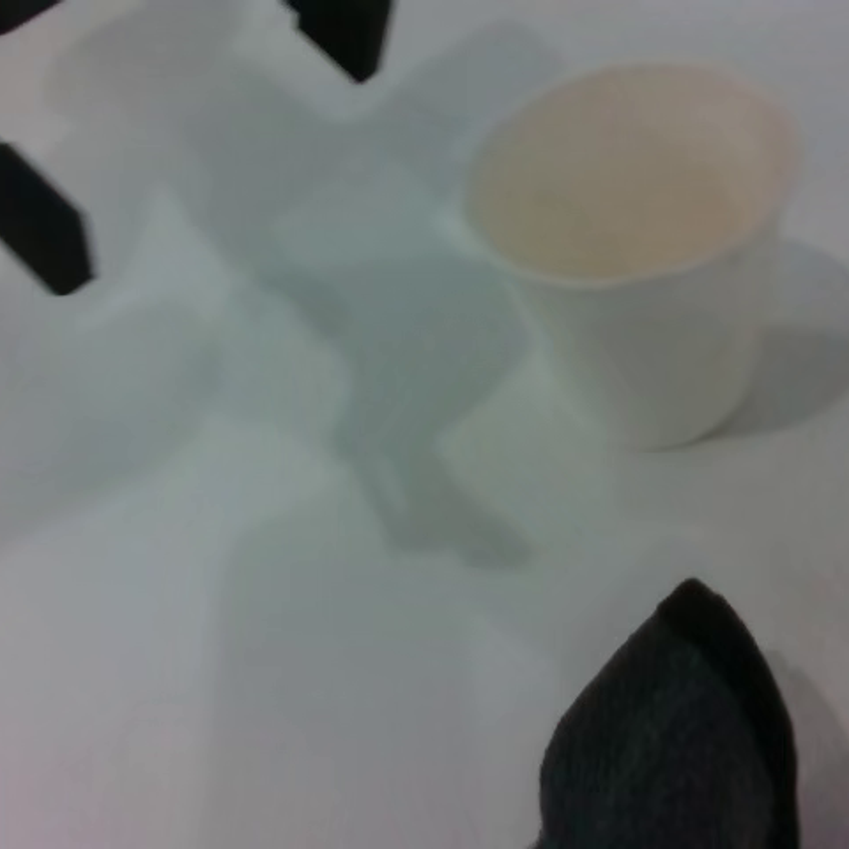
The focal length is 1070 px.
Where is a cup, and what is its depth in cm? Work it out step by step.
Location: (627, 198)
Edge pixels: (581, 424), (656, 64)
Size in pixels = √((656 − 581)² + (424 − 64)²) = 368 px
True size ≈ 10.0 cm
Depth = focal length × true size ÷ size in pixels = 1070 × 10.0 ÷ 368 = 29.1 cm
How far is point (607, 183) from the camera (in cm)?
27.7
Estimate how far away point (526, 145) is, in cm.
26.9
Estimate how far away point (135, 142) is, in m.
0.46
